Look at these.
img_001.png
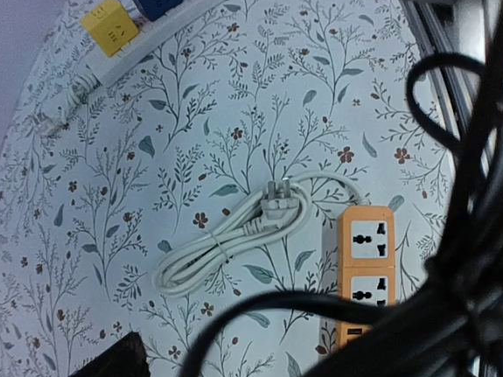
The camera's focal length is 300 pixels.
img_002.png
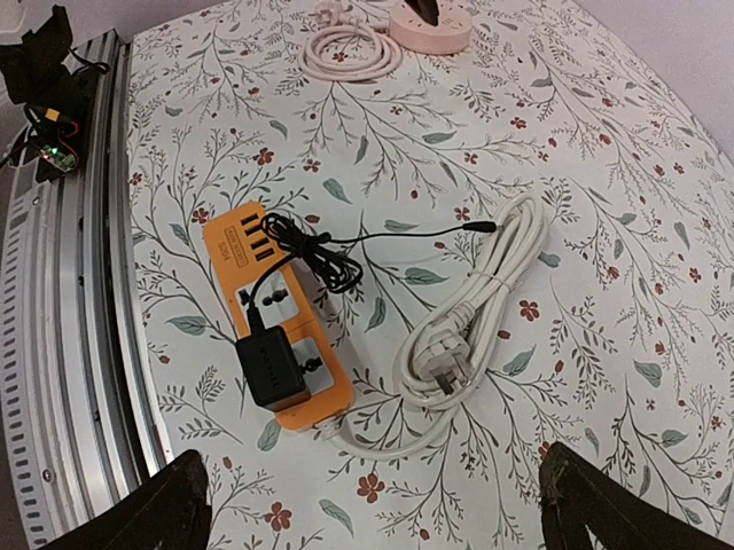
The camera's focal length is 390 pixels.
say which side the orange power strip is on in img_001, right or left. Right
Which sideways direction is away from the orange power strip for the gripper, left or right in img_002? Right
